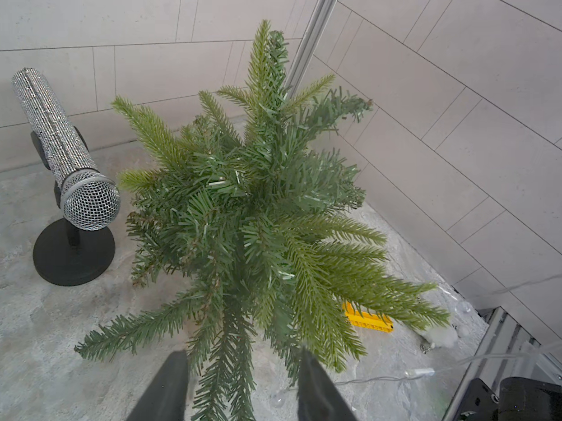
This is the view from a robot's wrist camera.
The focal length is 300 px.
Input: my fingertips and the black stand @ (73, 255), less than 79 centimetres apart? (Y/N)
Output: Y
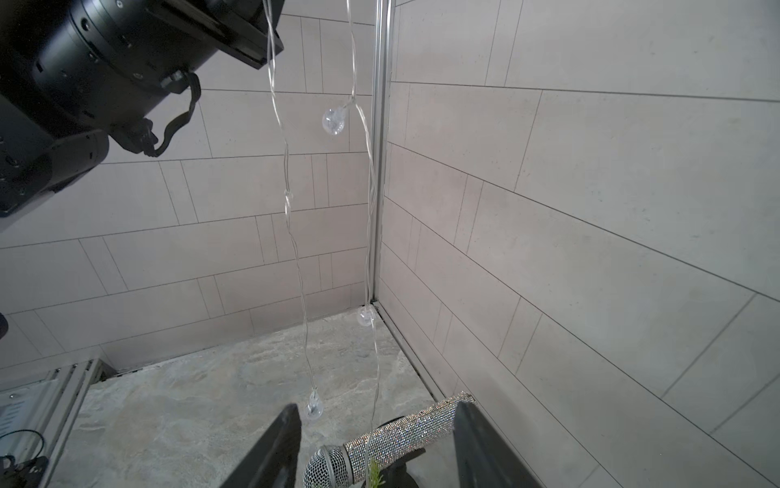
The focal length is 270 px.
Input: my fingertips and the mic @ (337, 463), less than 48 centimetres apart? (Y/N)
Output: Y
